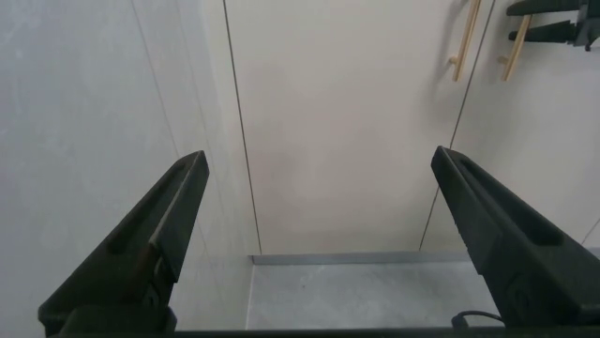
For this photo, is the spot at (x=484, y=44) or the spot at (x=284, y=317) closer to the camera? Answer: The spot at (x=484, y=44).
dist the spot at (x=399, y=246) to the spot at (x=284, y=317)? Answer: Roughly 357 millimeters.
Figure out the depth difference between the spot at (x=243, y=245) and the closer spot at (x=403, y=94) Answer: Roughly 175 millimeters.
